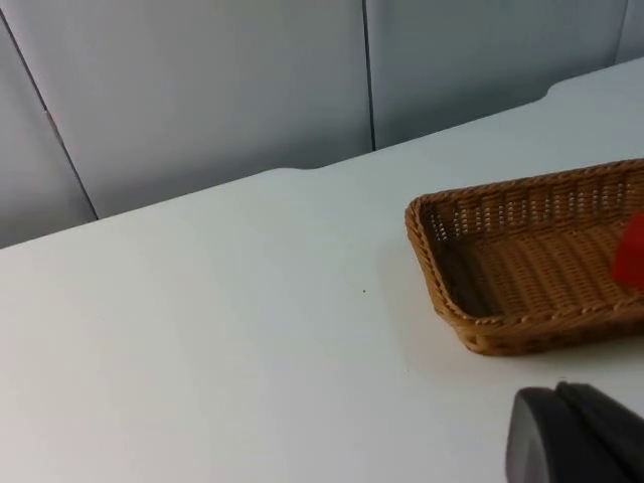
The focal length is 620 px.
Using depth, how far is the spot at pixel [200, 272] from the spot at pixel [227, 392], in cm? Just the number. 17.7
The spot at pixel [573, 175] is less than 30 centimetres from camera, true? no
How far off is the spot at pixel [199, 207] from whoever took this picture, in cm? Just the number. 78.0
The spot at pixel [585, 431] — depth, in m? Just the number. 0.098
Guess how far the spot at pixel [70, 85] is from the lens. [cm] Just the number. 72.6
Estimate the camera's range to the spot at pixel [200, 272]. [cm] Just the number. 68.2
